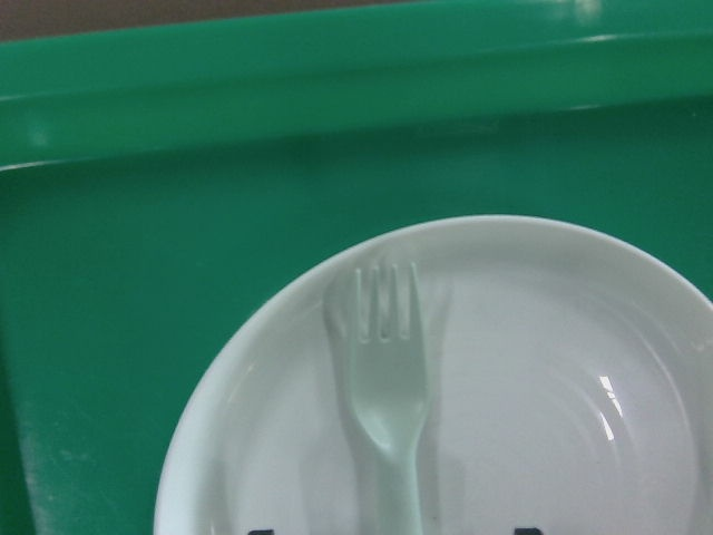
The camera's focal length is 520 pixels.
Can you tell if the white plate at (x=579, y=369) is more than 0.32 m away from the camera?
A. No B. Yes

A

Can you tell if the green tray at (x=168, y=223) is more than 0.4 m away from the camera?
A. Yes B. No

B

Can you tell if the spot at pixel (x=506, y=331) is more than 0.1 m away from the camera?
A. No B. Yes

B

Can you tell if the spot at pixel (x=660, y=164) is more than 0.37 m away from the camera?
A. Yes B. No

B

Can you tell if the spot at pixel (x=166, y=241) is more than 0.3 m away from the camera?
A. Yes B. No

B

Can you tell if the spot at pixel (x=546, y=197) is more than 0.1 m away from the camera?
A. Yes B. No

A

